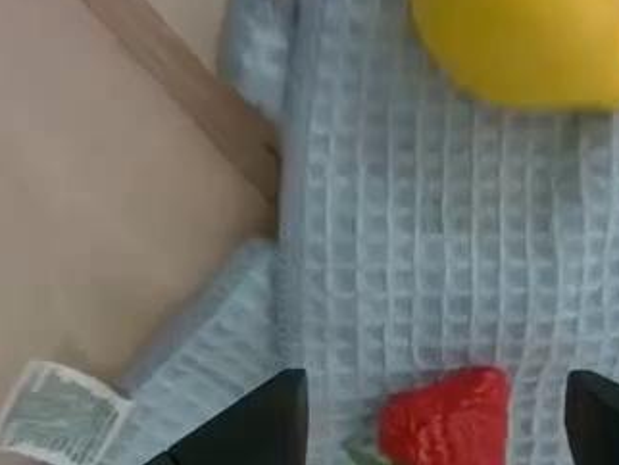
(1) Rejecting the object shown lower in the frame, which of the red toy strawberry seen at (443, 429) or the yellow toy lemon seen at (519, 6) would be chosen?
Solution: the yellow toy lemon
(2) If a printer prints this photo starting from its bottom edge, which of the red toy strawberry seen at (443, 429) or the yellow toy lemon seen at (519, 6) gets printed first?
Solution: the red toy strawberry
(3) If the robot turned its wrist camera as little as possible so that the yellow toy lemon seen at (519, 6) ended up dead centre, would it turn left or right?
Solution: right
